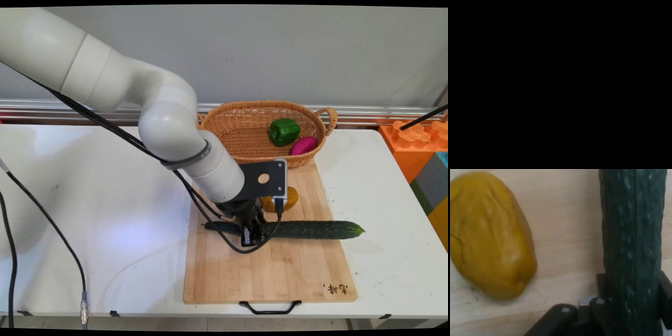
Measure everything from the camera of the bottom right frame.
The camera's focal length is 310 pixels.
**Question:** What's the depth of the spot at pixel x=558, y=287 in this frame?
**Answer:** 227 mm

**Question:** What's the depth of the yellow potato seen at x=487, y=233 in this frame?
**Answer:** 195 mm

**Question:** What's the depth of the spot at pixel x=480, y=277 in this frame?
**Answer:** 198 mm

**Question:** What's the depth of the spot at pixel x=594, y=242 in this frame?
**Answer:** 223 mm

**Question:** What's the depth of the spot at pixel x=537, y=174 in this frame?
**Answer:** 232 mm

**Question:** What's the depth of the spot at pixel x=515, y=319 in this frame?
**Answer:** 233 mm

